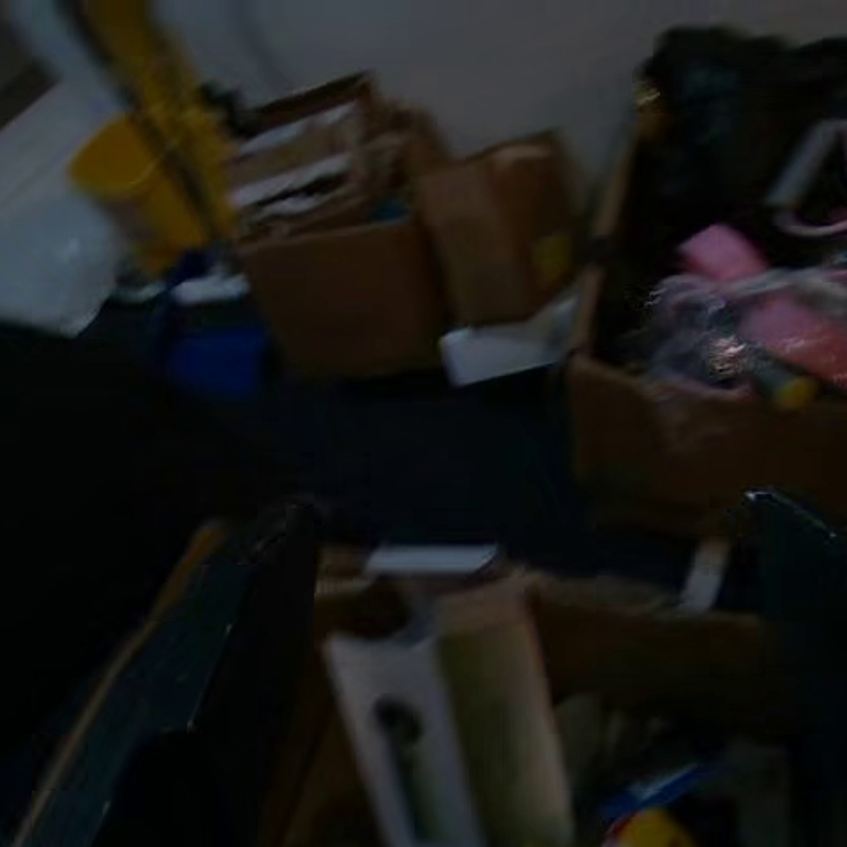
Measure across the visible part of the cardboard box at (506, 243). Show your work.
Actual span: about 21.9 cm
Edges: (484, 152), (525, 318)
Span in pixels = sqrt((525 - 484)^2 + (318 - 152)^2) = 171 px
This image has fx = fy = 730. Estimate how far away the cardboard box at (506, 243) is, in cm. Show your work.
Depth = focal length * actual span / span in pixels = 730 * 21.9 / 171 = 93.5 cm
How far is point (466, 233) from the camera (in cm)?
94.5
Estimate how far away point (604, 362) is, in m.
0.704
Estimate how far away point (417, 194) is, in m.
0.950
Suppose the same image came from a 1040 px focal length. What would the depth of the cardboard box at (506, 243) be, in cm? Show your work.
Depth = focal length * actual span / span in pixels = 1040 * 21.9 / 171 = 133.2 cm
